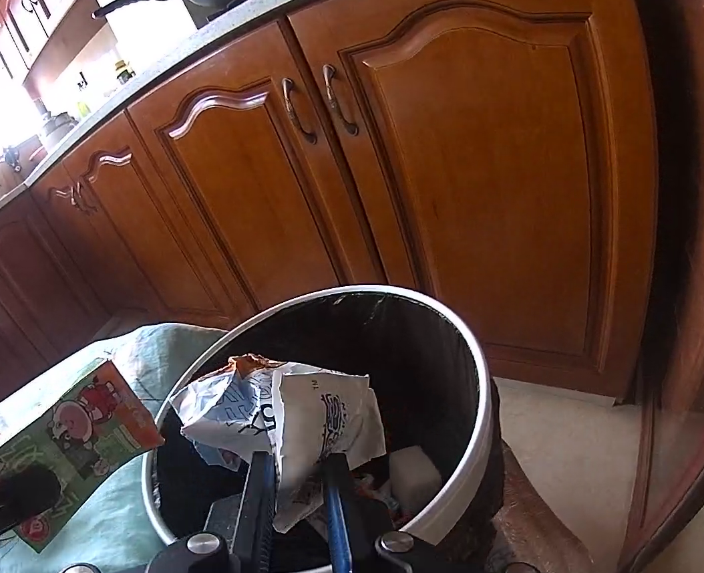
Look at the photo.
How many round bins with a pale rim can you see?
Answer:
There is one round bin with a pale rim.
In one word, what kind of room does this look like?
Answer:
Kitchen
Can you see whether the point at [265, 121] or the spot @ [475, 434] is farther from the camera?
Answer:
The point at [265, 121] is the farther one.
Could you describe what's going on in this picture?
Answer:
A gripper is holding a crumpled wrapper over a round bin with a dark lining and a pale rim. Glossy brown wooden cabinets with curved metal handles stand behind it under a light countertop. A colorful printed package with cartoon figures is at the left, near some pale green fabric.
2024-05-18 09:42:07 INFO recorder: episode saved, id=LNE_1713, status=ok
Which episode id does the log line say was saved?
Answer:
The saved episode id is LNE_1713.
